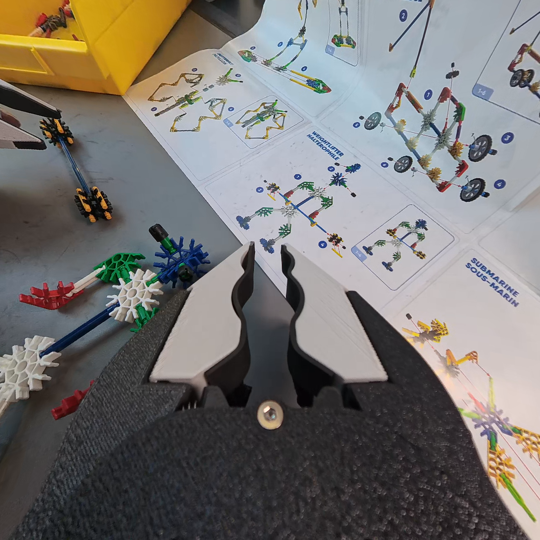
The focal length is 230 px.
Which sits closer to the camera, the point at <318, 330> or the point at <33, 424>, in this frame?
point at <318, 330>
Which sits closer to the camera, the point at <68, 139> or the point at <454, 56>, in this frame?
point at <454, 56>
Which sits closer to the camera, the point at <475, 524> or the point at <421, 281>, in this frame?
point at <475, 524>
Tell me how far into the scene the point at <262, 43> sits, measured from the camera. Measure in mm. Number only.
294
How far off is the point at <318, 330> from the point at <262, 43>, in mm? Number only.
383
